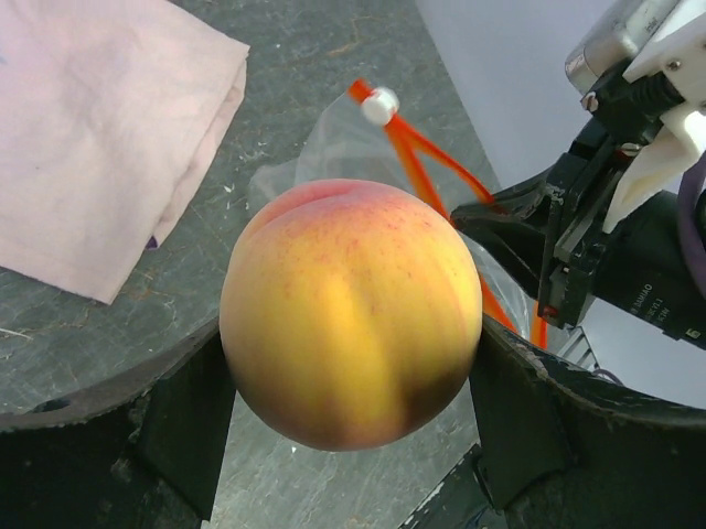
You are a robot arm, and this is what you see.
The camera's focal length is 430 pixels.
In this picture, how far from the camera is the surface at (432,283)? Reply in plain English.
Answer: It's roughly 102 mm from the lens.
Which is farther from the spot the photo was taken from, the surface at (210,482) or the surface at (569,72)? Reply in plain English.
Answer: The surface at (569,72) lies farther out.
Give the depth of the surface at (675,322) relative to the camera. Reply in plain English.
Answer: It's roughly 178 mm from the lens.
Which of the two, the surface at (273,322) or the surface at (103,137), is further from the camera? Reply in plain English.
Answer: Looks like the surface at (103,137).
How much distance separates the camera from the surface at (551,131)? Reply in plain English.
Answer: Its depth is about 715 mm.
